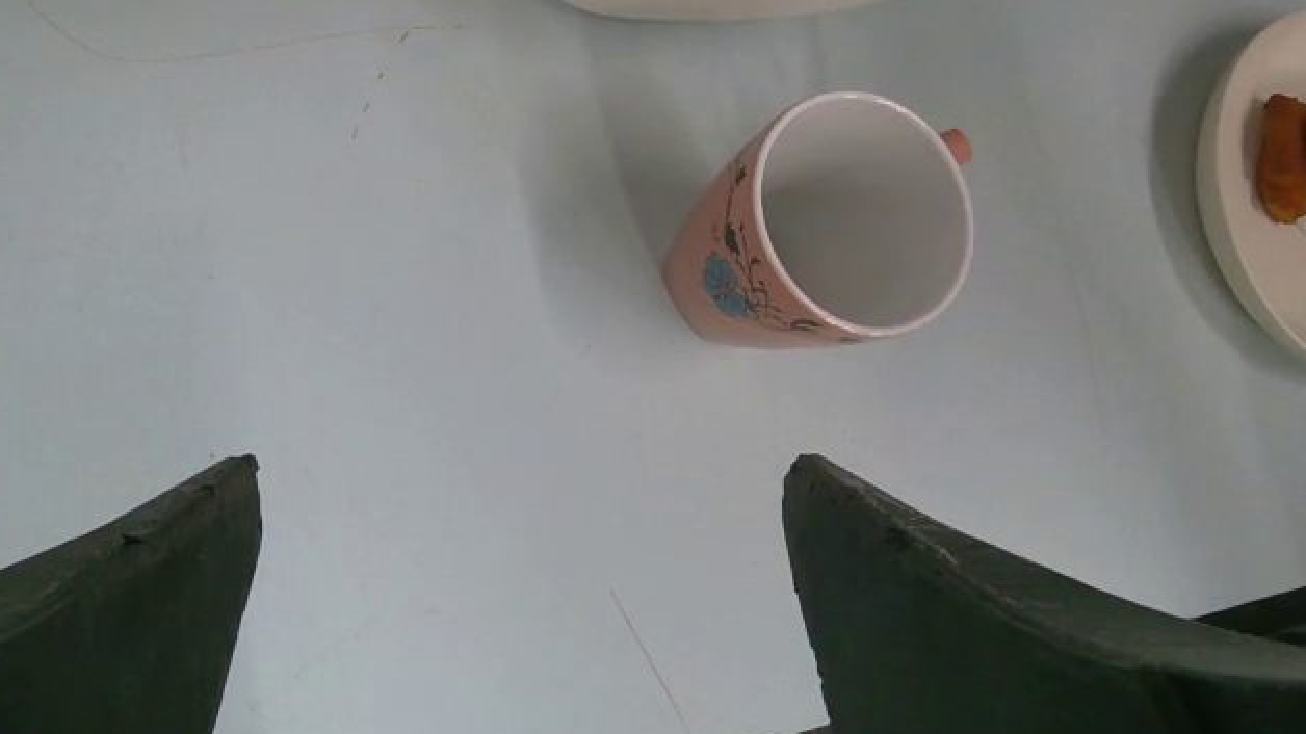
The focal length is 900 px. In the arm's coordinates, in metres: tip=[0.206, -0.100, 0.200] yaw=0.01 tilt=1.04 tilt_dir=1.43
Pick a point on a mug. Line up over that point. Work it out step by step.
Mug: pixel (820, 252)
Going straight down, the gripper lands at: (402, 488)
Offset right in the image ≈ 0.163 m
Offset up in the image ≈ 0.092 m
Image right, in the arm's axes = (cos(yaw), sin(yaw)) = (cos(0.01), sin(0.01)) = (1.000, 0.010)
Image up, in the arm's axes = (-sin(yaw), cos(yaw)) = (-0.010, 1.000)
Move = offset right × image right + offset up × image up = 0.163 × (1.000, 0.010) + 0.092 × (-0.010, 1.000) = (0.162, 0.094) m
Goal = tip + move = (0.206, -0.100) + (0.162, 0.094) = (0.368, -0.006) m
Length of the move = √(0.162² + 0.094²) = 0.187 m
Lined up before the move (within 0.02 m)? 0.187 ≥ 0.02, so no
